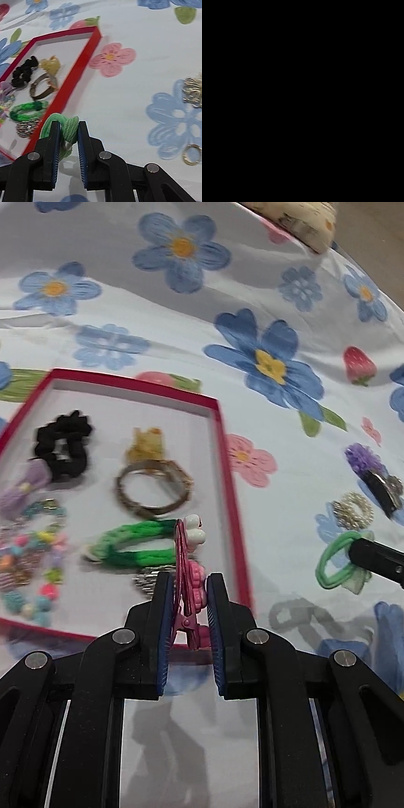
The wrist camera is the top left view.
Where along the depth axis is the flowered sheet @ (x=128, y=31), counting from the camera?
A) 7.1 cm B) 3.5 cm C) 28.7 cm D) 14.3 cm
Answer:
C)
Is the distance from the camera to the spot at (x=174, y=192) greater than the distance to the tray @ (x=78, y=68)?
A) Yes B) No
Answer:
B)
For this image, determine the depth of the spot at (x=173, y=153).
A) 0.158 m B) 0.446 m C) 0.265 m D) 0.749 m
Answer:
A)
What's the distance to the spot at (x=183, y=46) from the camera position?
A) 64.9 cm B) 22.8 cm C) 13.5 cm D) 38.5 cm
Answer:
B)
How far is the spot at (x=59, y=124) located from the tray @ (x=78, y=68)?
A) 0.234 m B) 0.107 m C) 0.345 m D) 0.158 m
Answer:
D)
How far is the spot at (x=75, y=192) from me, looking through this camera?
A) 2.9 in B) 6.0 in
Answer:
B)
